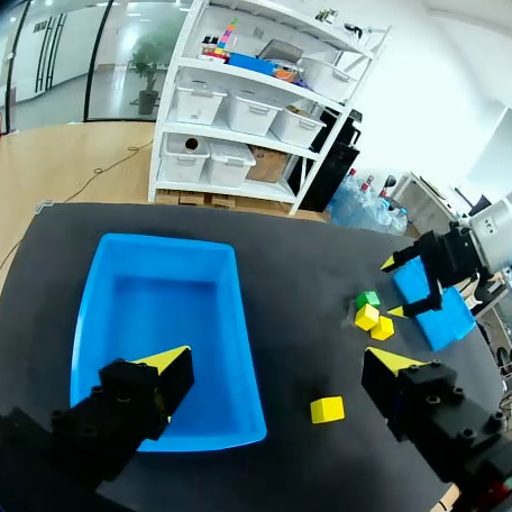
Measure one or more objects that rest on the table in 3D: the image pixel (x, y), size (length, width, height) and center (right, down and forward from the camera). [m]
- yellow cube: [330, 409], [0.033, 0.030, 0.029], [0.082, 0.192, 0.237] m

